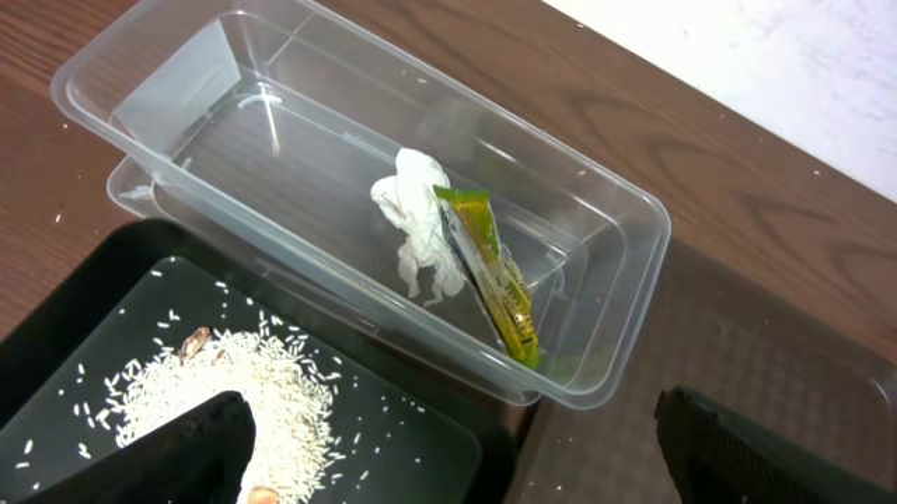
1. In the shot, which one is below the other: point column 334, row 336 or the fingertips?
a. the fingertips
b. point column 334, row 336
a. the fingertips
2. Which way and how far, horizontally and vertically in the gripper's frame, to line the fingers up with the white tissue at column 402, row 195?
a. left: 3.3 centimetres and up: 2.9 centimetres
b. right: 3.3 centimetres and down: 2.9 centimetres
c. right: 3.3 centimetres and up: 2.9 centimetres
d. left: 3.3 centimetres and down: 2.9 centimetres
d. left: 3.3 centimetres and down: 2.9 centimetres
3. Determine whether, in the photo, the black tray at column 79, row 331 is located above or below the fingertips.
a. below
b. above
b. above
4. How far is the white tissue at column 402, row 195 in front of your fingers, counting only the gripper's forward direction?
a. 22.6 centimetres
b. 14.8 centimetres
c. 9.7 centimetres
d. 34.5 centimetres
a. 22.6 centimetres
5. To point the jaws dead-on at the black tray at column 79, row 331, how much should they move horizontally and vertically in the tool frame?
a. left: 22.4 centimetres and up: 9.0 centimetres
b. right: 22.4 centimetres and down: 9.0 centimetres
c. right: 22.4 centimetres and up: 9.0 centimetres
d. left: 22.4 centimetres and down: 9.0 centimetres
d. left: 22.4 centimetres and down: 9.0 centimetres
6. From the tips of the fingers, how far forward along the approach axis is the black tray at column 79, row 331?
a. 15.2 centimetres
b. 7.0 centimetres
a. 15.2 centimetres
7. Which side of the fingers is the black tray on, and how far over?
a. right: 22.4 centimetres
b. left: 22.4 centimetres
b. left: 22.4 centimetres
